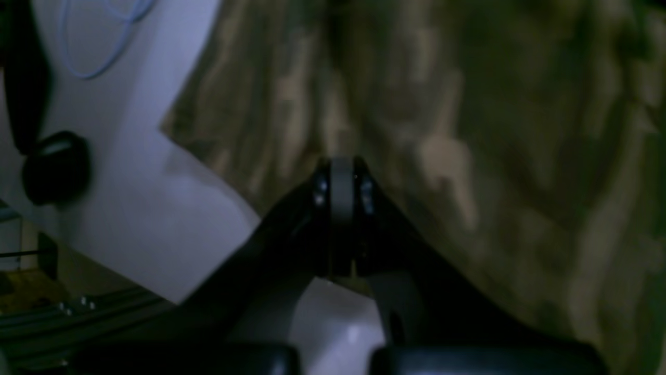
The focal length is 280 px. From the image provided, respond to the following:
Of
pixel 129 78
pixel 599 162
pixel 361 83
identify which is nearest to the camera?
pixel 599 162

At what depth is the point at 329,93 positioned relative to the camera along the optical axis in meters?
0.16

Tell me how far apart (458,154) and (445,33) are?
0.06 metres

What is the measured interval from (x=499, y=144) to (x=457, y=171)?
19mm

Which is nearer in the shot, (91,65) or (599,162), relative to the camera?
(599,162)

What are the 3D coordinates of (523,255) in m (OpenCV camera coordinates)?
(0.073, 0.026, 0.111)

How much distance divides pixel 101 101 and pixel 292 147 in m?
0.27

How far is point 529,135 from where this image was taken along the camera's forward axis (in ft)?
0.36

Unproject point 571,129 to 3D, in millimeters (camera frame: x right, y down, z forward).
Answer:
(86, -22, 103)

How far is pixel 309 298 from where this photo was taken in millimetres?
163

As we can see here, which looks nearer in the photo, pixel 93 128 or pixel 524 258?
pixel 524 258

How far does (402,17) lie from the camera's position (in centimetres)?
13.6

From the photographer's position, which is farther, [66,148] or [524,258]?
[66,148]

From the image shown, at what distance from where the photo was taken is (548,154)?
0.350ft

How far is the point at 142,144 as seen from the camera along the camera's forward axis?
0.26 meters

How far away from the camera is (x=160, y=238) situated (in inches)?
9.82

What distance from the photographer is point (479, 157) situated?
11.9 centimetres

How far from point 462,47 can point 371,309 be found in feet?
0.42

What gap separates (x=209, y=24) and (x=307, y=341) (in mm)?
233

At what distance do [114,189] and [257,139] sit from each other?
8.17 inches

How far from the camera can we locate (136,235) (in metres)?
0.27

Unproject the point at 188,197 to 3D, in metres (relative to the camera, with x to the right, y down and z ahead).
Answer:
(-0.120, 0.006, 0.227)

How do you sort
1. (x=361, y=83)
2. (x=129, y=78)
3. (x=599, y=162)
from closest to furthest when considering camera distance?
(x=599, y=162)
(x=361, y=83)
(x=129, y=78)
